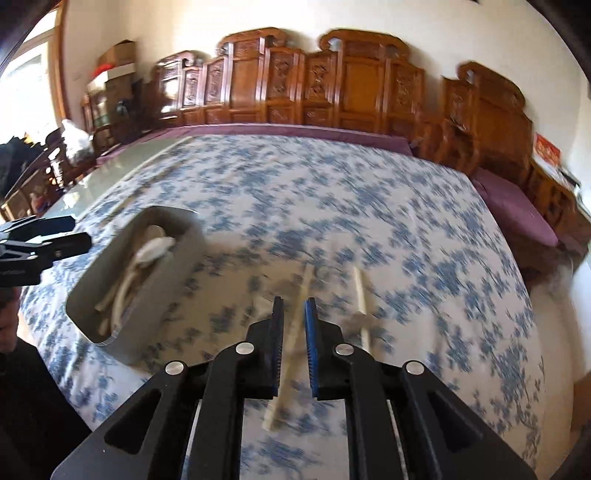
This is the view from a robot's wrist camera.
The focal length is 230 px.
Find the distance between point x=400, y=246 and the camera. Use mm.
approximately 312 mm
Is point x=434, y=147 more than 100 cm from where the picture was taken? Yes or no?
no
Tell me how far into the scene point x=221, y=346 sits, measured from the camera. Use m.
approximately 0.208 m
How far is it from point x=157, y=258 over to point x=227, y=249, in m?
approximately 0.099 m
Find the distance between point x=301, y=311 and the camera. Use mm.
approximately 240 mm
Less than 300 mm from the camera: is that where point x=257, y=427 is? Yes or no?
yes
